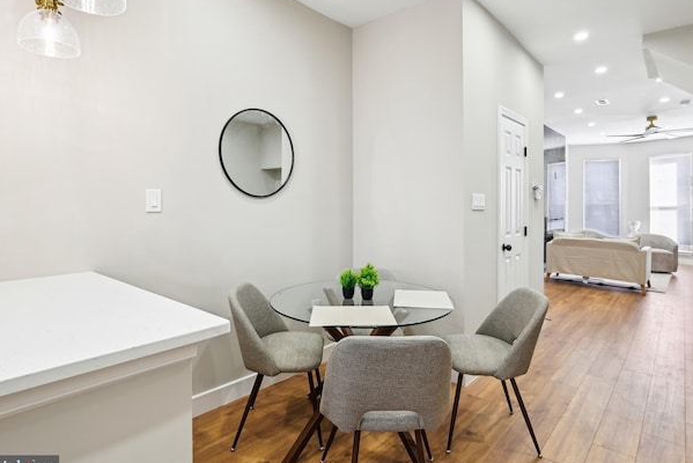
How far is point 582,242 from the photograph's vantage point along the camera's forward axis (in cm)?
600

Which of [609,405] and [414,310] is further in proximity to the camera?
[609,405]

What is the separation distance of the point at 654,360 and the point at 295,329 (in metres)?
3.00

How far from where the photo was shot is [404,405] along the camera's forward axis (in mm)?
1394

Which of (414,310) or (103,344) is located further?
(414,310)

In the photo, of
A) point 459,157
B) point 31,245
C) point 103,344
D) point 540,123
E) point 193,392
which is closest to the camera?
point 103,344

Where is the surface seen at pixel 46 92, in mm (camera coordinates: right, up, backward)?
(-1383, 644, -1744)

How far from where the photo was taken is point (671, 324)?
4053 mm

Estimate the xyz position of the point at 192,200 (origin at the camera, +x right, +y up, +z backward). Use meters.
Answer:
(-0.92, 0.18, -2.25)

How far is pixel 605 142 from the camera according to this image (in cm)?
909

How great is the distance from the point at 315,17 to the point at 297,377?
278 centimetres

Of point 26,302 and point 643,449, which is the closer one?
point 26,302

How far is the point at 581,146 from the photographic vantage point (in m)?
9.55

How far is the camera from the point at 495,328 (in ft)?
7.29

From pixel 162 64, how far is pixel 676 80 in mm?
4395

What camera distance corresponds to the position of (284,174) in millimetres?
2747

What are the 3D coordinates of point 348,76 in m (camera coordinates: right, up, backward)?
(0.02, 1.34, -3.25)

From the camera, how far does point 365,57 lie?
3.19m

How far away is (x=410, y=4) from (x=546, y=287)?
16.1ft

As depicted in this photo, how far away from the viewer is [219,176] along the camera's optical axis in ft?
7.81

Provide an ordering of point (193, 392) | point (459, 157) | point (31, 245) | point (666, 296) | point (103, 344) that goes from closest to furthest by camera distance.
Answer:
point (103, 344), point (31, 245), point (193, 392), point (459, 157), point (666, 296)

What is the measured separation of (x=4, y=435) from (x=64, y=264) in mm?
1266

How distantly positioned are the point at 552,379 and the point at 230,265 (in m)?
2.50
